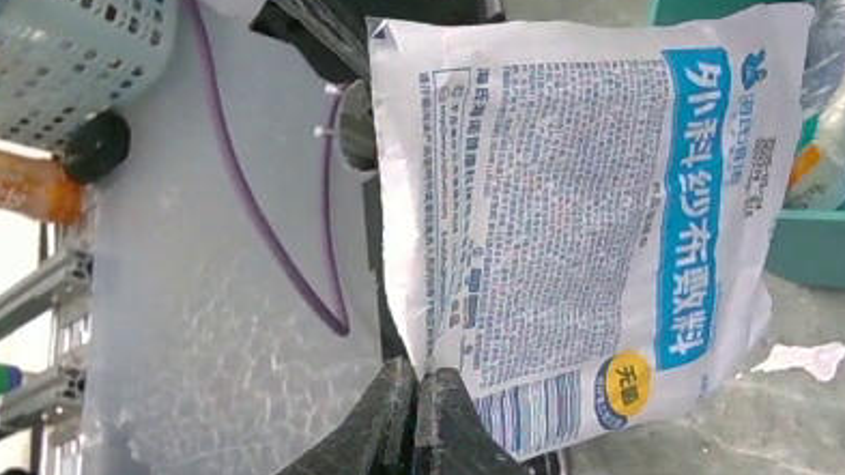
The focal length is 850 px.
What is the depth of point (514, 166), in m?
0.141
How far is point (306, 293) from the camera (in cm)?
57.3
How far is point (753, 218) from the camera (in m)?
0.172
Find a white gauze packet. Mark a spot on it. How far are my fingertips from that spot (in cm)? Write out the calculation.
Where the fingertips would meet: at (439, 366), depth ≈ 14.9 cm
White gauze packet: at (581, 222), depth ≈ 15.2 cm
Ahead = object depth - fingertip depth = 15.2 - 14.9 = 0.3 cm
Right of the fingertips ≈ 2.5 cm
Down from the fingertips ≈ -2.6 cm
Distance = sqrt(ahead^2 + right^2 + down^2) = sqrt(0.3^2 + 2.5^2 + (-2.6)^2) = 3.6 cm
